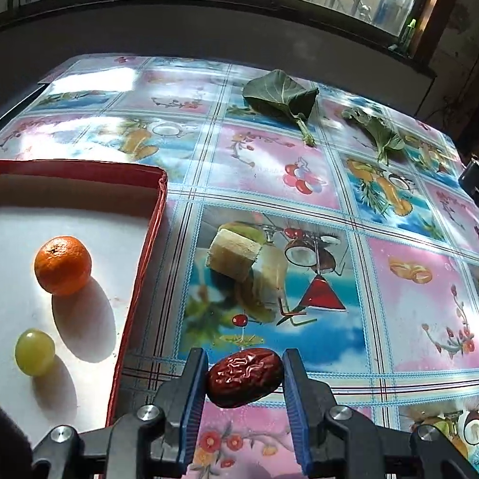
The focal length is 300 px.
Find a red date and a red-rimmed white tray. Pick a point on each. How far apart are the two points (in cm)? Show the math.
Red date: pixel (248, 375), depth ≈ 10.8 cm
Red-rimmed white tray: pixel (118, 212), depth ≈ 20.5 cm
Offset across the image ≈ 13.0 cm
Depth offset = 20.5 - 10.8 = 9.7 cm
Distance = √(offset across the image² + depth offset²) = √(13.0² + 9.7²) = 16.2 cm
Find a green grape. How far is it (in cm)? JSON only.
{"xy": [35, 349], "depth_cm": 12.2}
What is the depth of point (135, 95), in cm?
33.0
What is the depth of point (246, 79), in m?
0.396
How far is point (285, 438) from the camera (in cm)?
14.6
